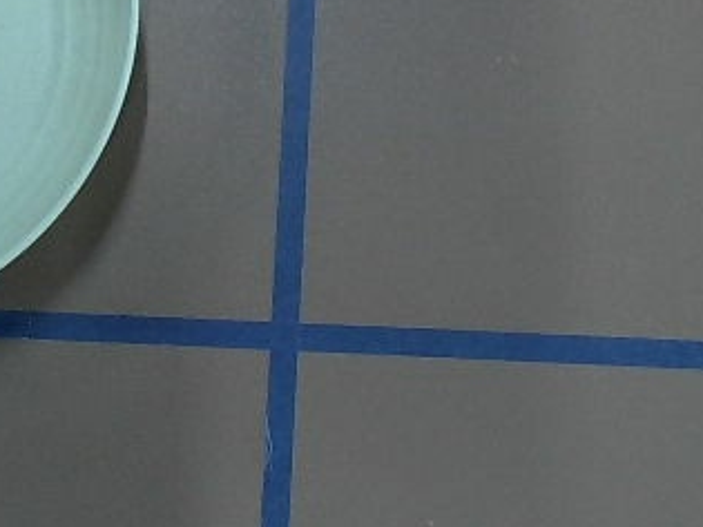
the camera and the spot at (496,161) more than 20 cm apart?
Yes.

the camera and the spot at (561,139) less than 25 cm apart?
No.

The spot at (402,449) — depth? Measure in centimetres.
37.4 cm.

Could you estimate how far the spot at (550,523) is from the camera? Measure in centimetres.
37.4 cm.

